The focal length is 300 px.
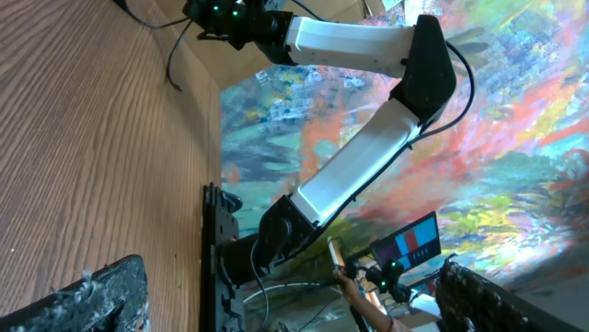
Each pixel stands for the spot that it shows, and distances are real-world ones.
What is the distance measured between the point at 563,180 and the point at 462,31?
4.431 ft

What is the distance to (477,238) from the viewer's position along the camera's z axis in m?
2.10

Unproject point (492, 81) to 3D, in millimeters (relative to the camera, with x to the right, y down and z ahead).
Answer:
(703, -303, 1056)

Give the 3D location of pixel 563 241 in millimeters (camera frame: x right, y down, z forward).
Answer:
(2155, 597, 2377)

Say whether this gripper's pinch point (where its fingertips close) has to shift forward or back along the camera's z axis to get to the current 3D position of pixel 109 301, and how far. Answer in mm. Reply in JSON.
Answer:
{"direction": "back", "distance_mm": 19}

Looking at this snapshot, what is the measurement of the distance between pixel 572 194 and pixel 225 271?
2.25 m

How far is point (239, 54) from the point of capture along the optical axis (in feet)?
2.60

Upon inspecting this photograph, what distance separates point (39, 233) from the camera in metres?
0.25

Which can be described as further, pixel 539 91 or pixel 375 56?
pixel 539 91

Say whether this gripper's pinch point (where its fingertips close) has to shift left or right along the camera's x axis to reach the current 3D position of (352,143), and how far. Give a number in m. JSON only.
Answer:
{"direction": "right", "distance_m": 0.080}

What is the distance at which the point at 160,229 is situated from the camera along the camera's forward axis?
1.264 feet

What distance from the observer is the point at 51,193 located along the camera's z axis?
0.882ft

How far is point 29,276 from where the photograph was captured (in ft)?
0.75

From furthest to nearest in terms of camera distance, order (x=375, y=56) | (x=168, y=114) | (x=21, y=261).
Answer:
(x=168, y=114)
(x=375, y=56)
(x=21, y=261)

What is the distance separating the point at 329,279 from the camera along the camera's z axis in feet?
4.61

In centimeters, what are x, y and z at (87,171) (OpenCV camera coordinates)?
(-22.1, 0.5, 31.5)

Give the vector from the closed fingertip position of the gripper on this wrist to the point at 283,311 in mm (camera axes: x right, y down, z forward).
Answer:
(-54, 662, 1342)

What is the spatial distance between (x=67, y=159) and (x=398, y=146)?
38.4 centimetres

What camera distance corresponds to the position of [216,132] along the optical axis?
693 millimetres

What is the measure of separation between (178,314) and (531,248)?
297.9 cm

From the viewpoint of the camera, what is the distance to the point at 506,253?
7.934 ft

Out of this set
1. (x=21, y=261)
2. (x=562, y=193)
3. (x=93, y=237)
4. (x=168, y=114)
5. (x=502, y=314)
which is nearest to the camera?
(x=502, y=314)

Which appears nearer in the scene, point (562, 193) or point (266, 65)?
point (266, 65)

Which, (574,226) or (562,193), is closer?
(562,193)

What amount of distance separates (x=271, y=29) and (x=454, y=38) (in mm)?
704

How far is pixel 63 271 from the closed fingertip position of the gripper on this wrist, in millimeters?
256

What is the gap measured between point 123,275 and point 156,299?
29.8cm
